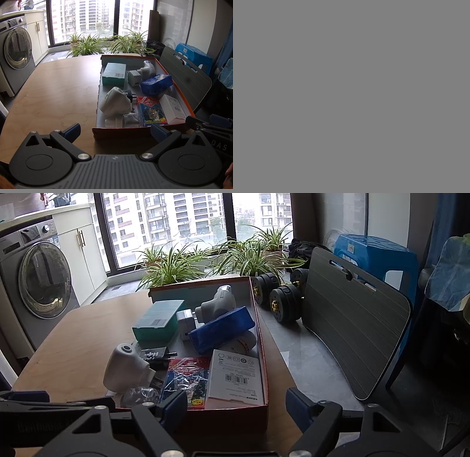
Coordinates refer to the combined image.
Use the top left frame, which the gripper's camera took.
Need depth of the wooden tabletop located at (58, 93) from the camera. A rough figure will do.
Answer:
31 cm
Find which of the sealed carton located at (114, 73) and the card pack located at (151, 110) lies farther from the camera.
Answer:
the sealed carton
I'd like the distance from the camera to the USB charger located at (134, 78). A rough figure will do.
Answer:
31 cm
